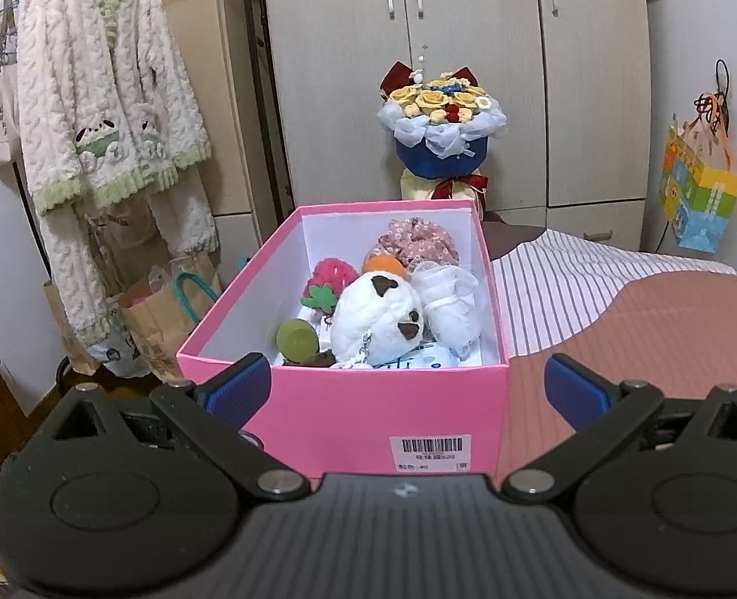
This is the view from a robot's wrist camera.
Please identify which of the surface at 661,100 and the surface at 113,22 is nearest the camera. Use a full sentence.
Between the surface at 661,100 and the surface at 113,22, the one more in the foreground is the surface at 113,22.
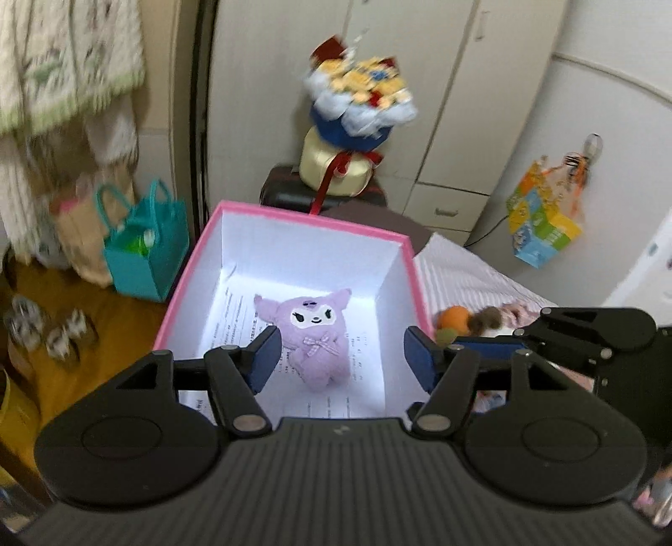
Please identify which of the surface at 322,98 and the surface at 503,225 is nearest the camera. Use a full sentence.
Between the surface at 322,98 and the surface at 503,225, the one more in the foreground is the surface at 322,98.
